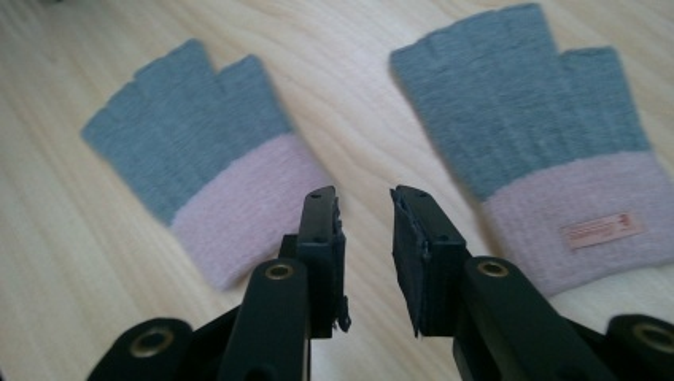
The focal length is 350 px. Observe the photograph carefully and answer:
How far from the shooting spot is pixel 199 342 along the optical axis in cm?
6.1

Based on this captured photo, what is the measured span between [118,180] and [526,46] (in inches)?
9.89

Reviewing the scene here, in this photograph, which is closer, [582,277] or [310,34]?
[582,277]

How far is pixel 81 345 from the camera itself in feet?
0.618

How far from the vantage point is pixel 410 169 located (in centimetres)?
18.9

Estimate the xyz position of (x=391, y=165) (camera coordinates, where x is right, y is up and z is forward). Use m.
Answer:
(0.031, 0.014, 0.191)

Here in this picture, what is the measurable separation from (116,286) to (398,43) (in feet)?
0.710

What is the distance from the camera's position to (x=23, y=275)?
0.203 m

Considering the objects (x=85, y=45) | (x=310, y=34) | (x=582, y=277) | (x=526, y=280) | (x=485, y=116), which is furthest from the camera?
(x=85, y=45)

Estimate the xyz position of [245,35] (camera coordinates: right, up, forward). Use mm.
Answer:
(-58, 101, 222)

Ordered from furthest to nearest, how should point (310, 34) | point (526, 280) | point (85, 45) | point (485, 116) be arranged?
1. point (85, 45)
2. point (310, 34)
3. point (485, 116)
4. point (526, 280)

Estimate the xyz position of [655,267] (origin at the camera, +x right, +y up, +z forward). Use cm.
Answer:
(15.3, -3.6, 16.4)

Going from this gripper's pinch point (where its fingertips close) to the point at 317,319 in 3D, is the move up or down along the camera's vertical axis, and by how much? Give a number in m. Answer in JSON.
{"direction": "down", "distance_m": 0.021}

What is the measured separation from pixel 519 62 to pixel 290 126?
13.1cm

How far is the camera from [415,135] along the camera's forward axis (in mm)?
193

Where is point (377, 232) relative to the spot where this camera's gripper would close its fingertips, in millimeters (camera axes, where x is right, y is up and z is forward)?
(13, -14, 71)

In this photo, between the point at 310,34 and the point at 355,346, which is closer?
the point at 355,346

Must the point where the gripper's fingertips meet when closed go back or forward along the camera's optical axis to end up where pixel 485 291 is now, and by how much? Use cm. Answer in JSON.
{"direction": "back", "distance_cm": 4.9}

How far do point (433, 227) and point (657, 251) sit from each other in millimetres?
139

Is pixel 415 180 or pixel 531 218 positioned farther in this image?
pixel 415 180

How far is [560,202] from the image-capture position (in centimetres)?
16.5

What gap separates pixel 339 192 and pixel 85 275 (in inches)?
6.10

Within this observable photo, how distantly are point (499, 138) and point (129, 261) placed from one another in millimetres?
215

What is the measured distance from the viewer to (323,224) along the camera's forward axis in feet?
0.276

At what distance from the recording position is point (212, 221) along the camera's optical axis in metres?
0.183

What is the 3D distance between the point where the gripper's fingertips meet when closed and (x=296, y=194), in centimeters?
7.5

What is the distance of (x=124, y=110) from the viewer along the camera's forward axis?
216 mm
